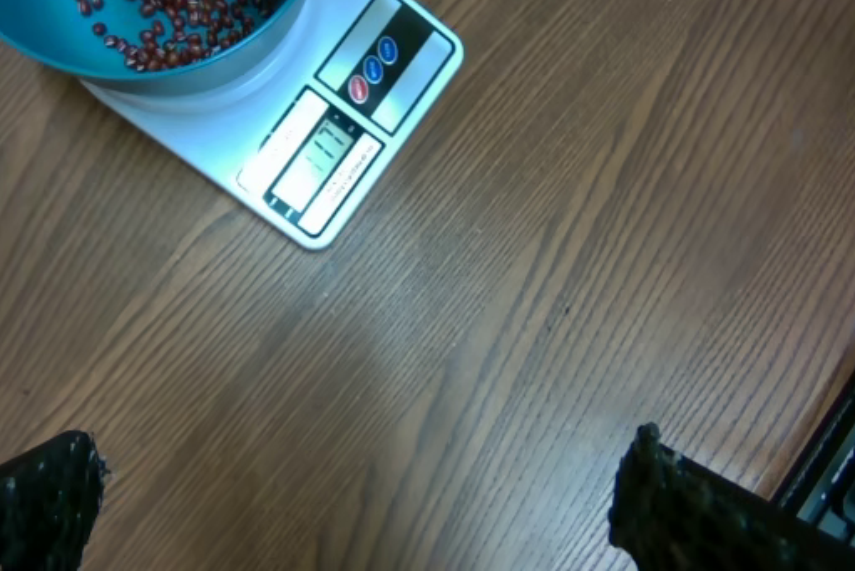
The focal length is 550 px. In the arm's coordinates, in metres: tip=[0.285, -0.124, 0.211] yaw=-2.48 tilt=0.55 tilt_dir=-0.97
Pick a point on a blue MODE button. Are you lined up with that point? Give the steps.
Blue MODE button: pixel (389, 49)
Spot straight below the gripper: (349, 365)
Offset right in the picture ≈ 0.019 m
Offset up in the picture ≈ 0.179 m
Picture right, in the arm's axes = (cos(yaw), sin(yaw)) = (cos(-2.48), sin(-2.48)) = (-0.789, -0.614)
Picture up, in the arm's axes = (-sin(yaw), cos(yaw)) = (0.614, -0.789)
Move = offset right × picture right + offset up × picture up = 0.019 × (-0.789, -0.614) + 0.179 × (0.614, -0.789) = (0.095, -0.153) m
Target = tip + move = (0.285, -0.124) + (0.095, -0.153) = (0.380, -0.277) m
Distance to move = √(0.095² + (-0.153)²) = 0.180 m
Lined up (within 0.02 m)? 0.180 ≥ 0.02, so no
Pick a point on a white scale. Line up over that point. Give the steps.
White scale: pixel (291, 136)
Spot straight below the gripper: (349, 365)
Offset right in the picture ≈ -0.034 m
Offset up in the picture ≈ 0.125 m
Picture right, in the arm's axes = (cos(yaw), sin(yaw)) = (cos(-2.48), sin(-2.48)) = (-0.789, -0.614)
Picture up, in the arm's axes = (-sin(yaw), cos(yaw)) = (0.614, -0.789)
Move = offset right × picture right + offset up × picture up = -0.034 × (-0.789, -0.614) + 0.125 × (0.614, -0.789) = (0.104, -0.078) m
Target = tip + move = (0.285, -0.124) + (0.104, -0.078) = (0.389, -0.202) m
Distance to move = √(0.104² + (-0.078)²) = 0.130 m
Lined up already (within 0.02 m)? 0.130 ≥ 0.02, so no
